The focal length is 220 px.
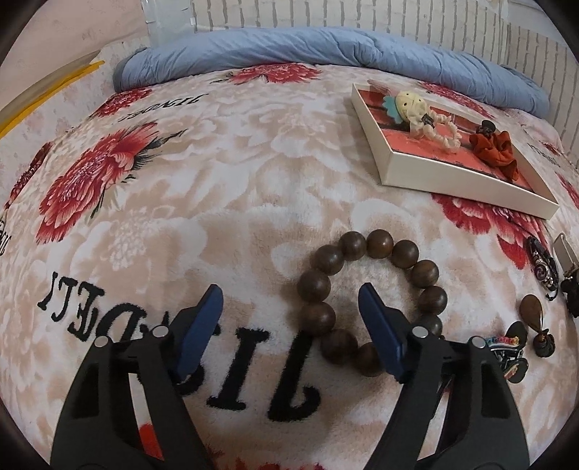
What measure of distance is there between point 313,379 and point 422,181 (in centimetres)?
17.8

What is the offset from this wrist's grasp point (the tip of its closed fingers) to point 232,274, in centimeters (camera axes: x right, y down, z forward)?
(-3.6, -0.7, 0.6)

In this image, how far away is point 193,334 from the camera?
0.074 metres

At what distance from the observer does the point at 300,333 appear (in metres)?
0.114

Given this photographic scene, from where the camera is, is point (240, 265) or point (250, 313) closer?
point (250, 313)

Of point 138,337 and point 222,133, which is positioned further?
point 222,133

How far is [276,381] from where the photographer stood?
0.316 ft

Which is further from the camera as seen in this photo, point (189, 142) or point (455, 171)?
point (189, 142)

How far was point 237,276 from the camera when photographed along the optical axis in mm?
136

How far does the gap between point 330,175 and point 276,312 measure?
128mm

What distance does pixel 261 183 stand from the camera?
0.623ft

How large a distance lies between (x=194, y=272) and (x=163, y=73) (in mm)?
849

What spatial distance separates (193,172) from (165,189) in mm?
33

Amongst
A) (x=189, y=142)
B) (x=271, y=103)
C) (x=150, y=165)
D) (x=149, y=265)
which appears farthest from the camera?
(x=271, y=103)

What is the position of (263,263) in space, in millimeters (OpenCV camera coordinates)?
(-17, 21, 142)

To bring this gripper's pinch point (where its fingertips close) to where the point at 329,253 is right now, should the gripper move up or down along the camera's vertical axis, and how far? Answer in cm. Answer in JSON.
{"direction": "up", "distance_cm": 2.1}

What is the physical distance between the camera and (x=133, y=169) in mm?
218

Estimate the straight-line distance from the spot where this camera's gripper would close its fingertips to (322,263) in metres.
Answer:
0.025

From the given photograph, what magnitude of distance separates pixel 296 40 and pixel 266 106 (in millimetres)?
473

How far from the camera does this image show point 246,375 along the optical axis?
0.097 m

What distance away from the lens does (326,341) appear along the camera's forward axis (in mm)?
103

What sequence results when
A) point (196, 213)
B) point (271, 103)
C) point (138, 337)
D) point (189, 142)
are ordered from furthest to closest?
point (271, 103) → point (189, 142) → point (196, 213) → point (138, 337)

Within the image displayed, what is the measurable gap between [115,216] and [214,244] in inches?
4.89

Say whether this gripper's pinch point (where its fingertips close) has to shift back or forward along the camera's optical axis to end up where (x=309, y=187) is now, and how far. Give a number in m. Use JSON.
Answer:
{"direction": "forward", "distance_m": 0.053}

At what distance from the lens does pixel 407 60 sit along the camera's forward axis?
51.3cm

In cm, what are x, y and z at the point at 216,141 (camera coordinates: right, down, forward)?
(-8.8, -10.8, 24.5)

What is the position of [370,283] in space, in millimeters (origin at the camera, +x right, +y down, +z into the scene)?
(41, 27, 105)
